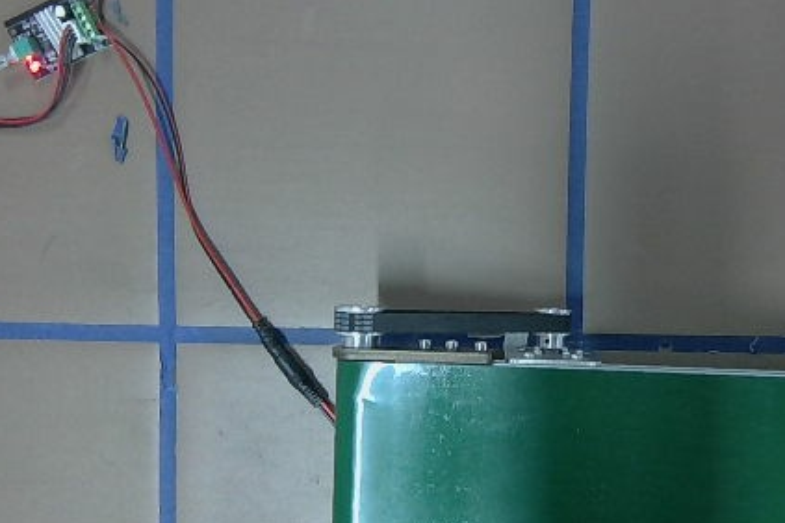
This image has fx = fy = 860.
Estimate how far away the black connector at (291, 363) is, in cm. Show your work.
Actual size: about 6.3 cm
Endpoints: (259, 321), (324, 407)
Size in pixels = sqrt((324 - 259)^2 + (407 - 321)^2) = 108 px
Distance from the camera = focal length * actual size / size in pixels = 860 * 6.3 / 108 = 50.2 cm
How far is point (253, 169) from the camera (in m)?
0.501
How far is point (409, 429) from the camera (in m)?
0.434
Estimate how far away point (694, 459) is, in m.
0.433
